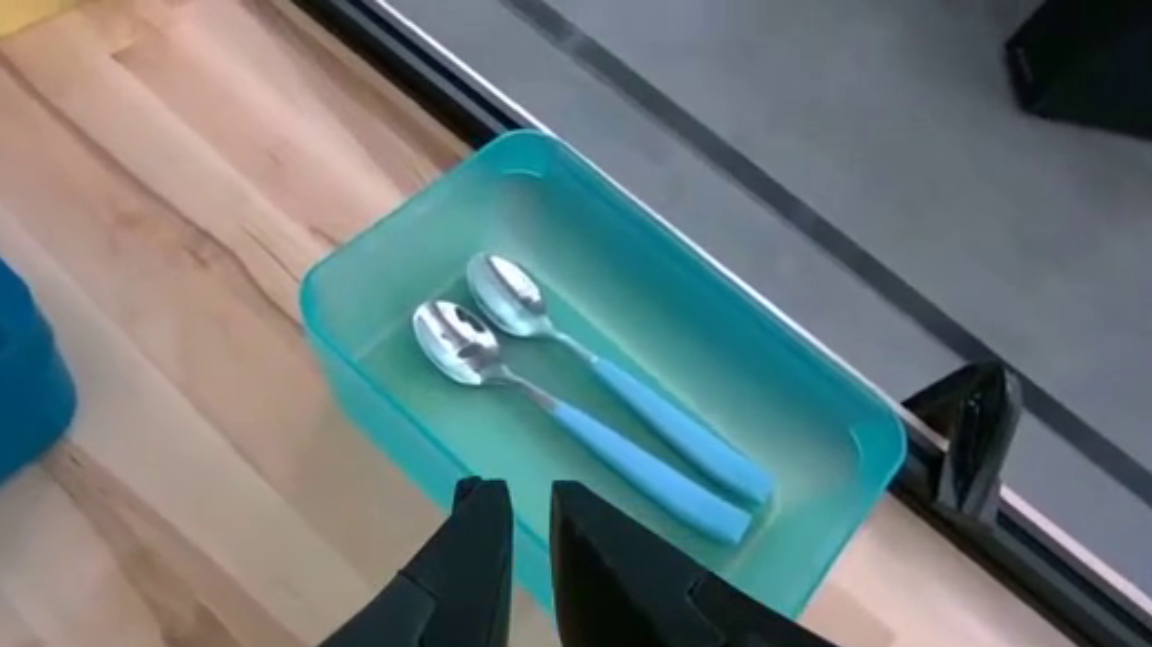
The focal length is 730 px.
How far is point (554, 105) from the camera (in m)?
1.575
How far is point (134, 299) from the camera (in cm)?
29.9
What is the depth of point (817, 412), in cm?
26.8
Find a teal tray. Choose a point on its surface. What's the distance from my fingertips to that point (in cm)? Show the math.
Where the fingertips would meet: at (546, 521), depth ≈ 10.9 cm
Teal tray: at (815, 479), depth ≈ 27.2 cm
Forward = object depth − fingertip depth = 27.2 − 10.9 = 16.3 cm
Right of the fingertips ≈ 11.7 cm
Down from the fingertips ≈ 1.2 cm
Distance = √(forward² + right² + down²) = √(16.3² + 11.7² + 1.2²) = 20.1 cm
